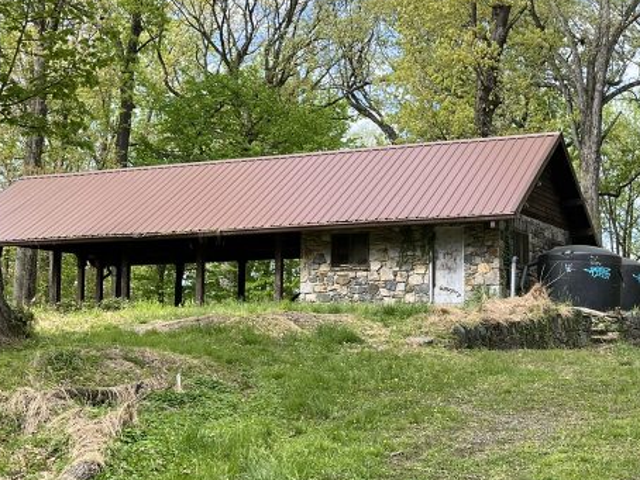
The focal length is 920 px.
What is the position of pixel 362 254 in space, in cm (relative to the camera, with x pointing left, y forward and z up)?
(-102, 2109, -32)

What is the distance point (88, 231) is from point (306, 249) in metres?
5.90

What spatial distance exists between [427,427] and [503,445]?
922 mm

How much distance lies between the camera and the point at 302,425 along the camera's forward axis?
7.89 m

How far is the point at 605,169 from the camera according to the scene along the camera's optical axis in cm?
3770

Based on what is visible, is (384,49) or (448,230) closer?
(448,230)

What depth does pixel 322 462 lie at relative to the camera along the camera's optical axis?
6568mm

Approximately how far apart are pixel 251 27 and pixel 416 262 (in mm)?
17463

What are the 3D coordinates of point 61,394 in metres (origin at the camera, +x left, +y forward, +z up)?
(2.10, 8.00, -1.28)

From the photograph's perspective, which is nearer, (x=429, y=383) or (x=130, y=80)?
(x=429, y=383)

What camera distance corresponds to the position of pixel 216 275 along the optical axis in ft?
117

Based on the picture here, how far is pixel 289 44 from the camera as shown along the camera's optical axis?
35606mm

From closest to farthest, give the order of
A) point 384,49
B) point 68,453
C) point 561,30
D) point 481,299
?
1. point 68,453
2. point 481,299
3. point 561,30
4. point 384,49

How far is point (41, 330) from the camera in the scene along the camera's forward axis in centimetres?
1404

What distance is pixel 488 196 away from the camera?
1885 centimetres

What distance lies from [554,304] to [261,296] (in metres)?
15.1

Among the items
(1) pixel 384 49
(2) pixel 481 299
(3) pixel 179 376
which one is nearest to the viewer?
(3) pixel 179 376

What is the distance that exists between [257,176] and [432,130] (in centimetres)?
675

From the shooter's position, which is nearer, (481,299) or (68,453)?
(68,453)

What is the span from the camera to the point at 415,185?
66.9ft

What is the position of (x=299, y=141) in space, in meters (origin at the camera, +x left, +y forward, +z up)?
(0.61, 30.96, 3.30)

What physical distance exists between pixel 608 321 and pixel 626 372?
5.50m

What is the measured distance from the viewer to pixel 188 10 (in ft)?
115
